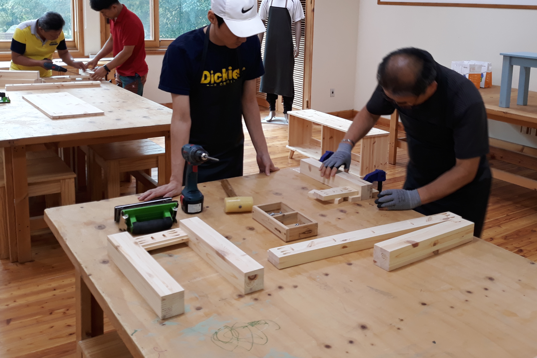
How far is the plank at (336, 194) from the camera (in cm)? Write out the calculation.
Endpoints: (309, 196), (358, 191)
True span ≈ 19.5 cm
Span in the image = √((358 - 309)² + (196 - 191)²) = 49 px
Focal length ≈ 540 px
Distance from the camera = focal length × true span / span in the image = 540 × 19.5 / 49 = 214.9 cm
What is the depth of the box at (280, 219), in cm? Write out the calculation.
Endpoints: (253, 205), (310, 236)
True span ≈ 22.3 cm
Span in the image = √((310 - 253)² + (236 - 205)²) = 65 px
Distance from the camera = focal length × true span / span in the image = 540 × 22.3 / 65 = 185.3 cm
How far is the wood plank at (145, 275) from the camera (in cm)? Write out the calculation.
Endpoints: (114, 234), (180, 313)
True span ≈ 28.1 cm
Span in the image = √((180 - 114)² + (313 - 234)²) = 103 px
Distance from the camera = focal length × true span / span in the image = 540 × 28.1 / 103 = 147.3 cm
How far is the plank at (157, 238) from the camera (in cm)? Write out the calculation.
Endpoints: (139, 244), (187, 234)
True span ≈ 15.5 cm
Span in the image = √((187 - 139)² + (244 - 234)²) = 49 px
Distance from the camera = focal length × true span / span in the image = 540 × 15.5 / 49 = 170.8 cm
